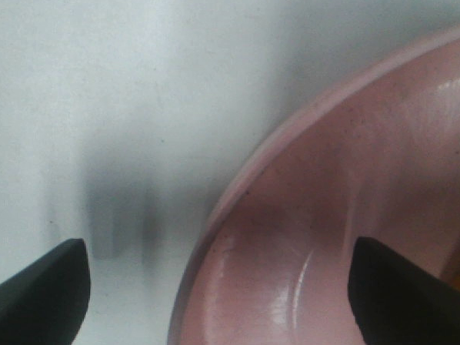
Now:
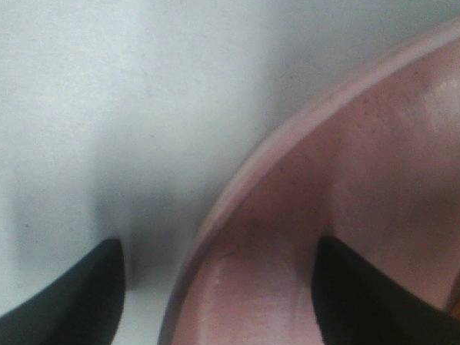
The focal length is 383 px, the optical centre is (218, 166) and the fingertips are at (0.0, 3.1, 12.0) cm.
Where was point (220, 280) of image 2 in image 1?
[224, 273]
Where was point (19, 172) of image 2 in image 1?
[45, 173]
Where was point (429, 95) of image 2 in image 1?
[407, 104]
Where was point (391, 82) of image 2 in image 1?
[370, 92]
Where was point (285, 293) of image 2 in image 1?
[282, 284]
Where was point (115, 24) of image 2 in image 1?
[131, 42]
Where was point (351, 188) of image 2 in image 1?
[341, 186]
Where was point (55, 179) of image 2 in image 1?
[75, 180]
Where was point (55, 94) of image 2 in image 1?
[78, 103]
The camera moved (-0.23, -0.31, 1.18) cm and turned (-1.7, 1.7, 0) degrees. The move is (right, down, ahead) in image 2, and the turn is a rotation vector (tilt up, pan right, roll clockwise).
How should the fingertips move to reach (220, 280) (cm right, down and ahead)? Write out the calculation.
In image 1: (224, 273)
Lens distortion: small
Without the rotation = (224, 273) rotated by (1.7, -1.7, 0) degrees = (213, 261)
Shift in y = 261 - 280 = -19 px
Pixels from centre = 261 - 166 = 95 px
Depth = (focal length * move down - pixels from centre * move ahead) / shift = (383 * (-0.31) - 95 * 1.18) / (-19) = (-118.73 - 112.1) / (-19) = -230.83 / (-19) = 12.1 cm
Right of the camera = (x - centre x) * depth / focal length = (220 - 218) * 12.1 / 383 = 0.1 cm
Down from the camera = (y - centre y) * depth / focal length = (280 - 166) * 12.1 / 383 = 3.6 cm
From the fingertips = (right, down, depth) - fingertips = (0.1, 3.6, 12.1) - (0.0, 3.1, 12.0) = (0.1, 0.5, 0.1) cm
Between the fingers? yes
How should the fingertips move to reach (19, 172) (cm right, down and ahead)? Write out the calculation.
In image 1: (45, 173)
Lens distortion: small
Without the rotation = (45, 173) rotated by (1.7, -1.7, 0) degrees = (31, 162)
Shift in x = 31 - 19 = 12 px
Pixels from centre = 31 - 218 = -187 px
Depth = (focal length * move right - pixels from centre * move ahead) / shift = (383 * (-0.23) - (-187) * 1.18) / 12 = (-88.09 - (-220.66)) / 12 = 132.57 / 12 = 11.0 cm
Right of the camera = (x - centre x) * depth / focal length = (19 - 218) * 11.0 / 383 = -5.7 cm
Down from the camera = (y - centre y) * depth / focal length = (172 - 166) * 11.0 / 383 = 0.2 cm
From the fingertips = (right, down, depth) - fingertips = (-5.7, 0.2, 11.0) - (0.0, 3.1, 12.0) = (-5.7, -2.9, -1.0) cm
Between the fingers? no
